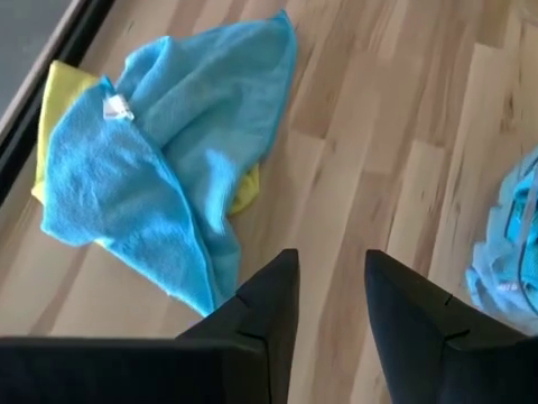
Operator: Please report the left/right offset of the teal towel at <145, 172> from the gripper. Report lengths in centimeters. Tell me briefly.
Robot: Maybe 14.7 cm left.
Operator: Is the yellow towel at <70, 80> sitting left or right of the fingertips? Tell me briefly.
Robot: My answer: left.
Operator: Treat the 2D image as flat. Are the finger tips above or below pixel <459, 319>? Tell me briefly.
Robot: The finger tips appear above pixel <459, 319> in the 2D image.
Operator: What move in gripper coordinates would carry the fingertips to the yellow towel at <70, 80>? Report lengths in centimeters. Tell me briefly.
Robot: You'd move 23.5 cm left, 5.0 cm up and 26.8 cm forward.
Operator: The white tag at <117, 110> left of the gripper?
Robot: yep
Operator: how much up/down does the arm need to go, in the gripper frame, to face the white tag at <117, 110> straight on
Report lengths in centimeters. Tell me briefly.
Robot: Looks like 2.6 cm up.
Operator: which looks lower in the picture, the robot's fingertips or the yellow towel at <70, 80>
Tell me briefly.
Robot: The robot's fingertips are lower in the picture.
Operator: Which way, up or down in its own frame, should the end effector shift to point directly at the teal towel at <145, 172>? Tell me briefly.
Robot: Move the gripper down.
